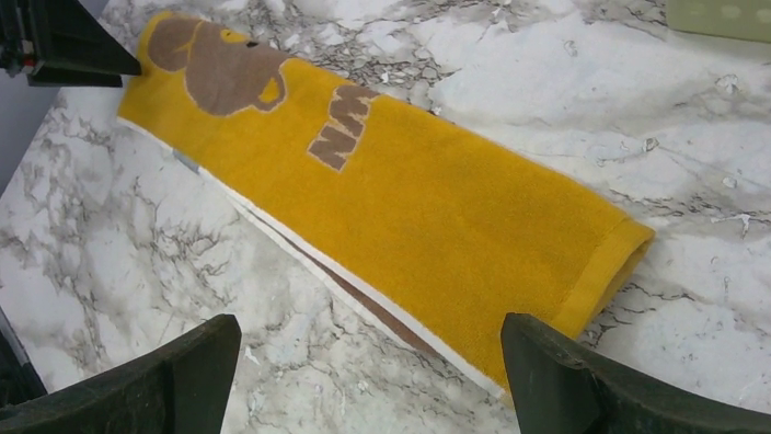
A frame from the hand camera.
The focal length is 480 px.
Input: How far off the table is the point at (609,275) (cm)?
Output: 1.7 cm.
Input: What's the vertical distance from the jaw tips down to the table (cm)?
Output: 13.2 cm.
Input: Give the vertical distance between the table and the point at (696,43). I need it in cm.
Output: 0.0 cm.
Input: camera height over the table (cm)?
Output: 26.1 cm.
